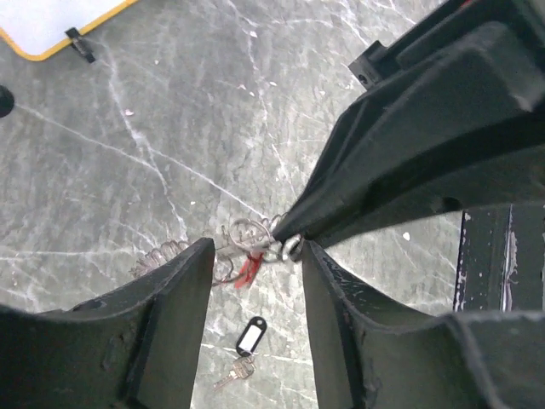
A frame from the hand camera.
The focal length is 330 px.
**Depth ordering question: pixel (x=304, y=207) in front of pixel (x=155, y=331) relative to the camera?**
No

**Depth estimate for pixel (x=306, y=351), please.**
39.6cm

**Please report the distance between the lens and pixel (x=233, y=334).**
39.2cm

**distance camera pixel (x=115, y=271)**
39.0cm

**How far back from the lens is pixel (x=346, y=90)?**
44.6cm

